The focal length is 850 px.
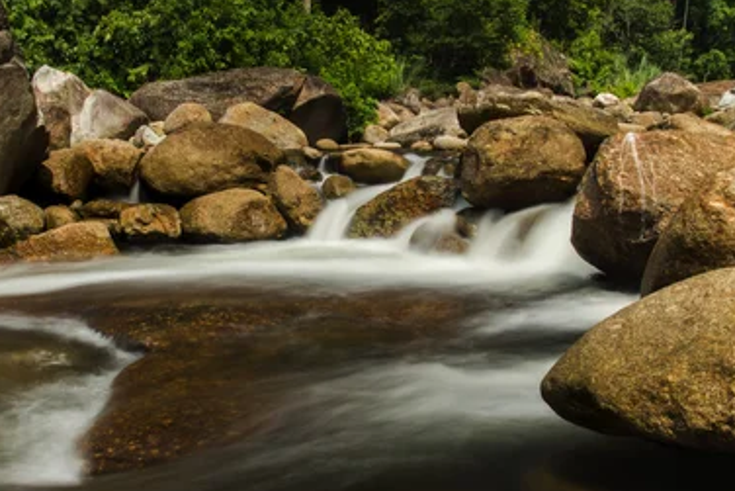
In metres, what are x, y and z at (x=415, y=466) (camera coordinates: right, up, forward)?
(0.21, -0.97, 3.72)

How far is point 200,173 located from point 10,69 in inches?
96.2

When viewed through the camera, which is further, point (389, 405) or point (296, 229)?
point (296, 229)

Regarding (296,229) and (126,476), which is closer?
(126,476)

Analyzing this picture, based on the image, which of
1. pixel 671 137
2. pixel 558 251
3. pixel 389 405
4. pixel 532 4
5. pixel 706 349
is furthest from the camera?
pixel 532 4

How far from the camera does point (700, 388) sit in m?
3.18

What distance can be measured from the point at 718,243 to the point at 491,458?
2.05 m

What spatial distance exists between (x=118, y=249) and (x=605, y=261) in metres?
5.49

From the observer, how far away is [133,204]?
10549mm

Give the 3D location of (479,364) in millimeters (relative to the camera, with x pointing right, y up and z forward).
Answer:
(692, -737, 5266)

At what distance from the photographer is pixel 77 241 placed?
365 inches

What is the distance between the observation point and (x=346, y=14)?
2300cm

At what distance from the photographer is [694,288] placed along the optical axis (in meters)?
3.57

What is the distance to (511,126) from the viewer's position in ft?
29.7

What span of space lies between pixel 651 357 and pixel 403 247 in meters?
6.64

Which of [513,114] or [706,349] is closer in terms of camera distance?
[706,349]

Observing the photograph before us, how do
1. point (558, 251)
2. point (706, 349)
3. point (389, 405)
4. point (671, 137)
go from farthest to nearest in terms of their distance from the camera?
1. point (558, 251)
2. point (671, 137)
3. point (389, 405)
4. point (706, 349)

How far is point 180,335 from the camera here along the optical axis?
5.79 metres

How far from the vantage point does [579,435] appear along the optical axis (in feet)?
12.9

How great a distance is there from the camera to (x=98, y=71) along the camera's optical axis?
17910mm

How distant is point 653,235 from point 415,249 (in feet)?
12.0

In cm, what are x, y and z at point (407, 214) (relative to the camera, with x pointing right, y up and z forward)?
(48, 37, 1035)

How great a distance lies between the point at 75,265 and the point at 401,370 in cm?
500
